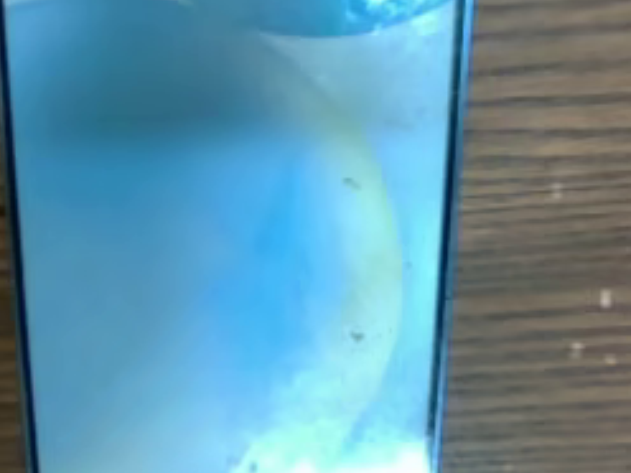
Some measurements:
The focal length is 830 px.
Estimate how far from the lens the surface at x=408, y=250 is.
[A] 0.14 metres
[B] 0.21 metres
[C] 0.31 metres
A

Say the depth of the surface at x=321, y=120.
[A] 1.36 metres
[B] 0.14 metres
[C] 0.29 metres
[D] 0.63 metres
B

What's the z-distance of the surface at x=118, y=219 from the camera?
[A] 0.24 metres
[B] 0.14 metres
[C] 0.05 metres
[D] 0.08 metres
B

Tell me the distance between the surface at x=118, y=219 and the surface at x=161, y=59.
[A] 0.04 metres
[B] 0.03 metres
B

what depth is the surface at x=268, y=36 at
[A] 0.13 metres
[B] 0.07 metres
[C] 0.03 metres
A

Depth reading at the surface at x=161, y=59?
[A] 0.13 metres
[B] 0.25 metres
A

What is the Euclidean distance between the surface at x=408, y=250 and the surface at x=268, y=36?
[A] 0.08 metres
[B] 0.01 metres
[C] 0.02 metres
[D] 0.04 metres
D

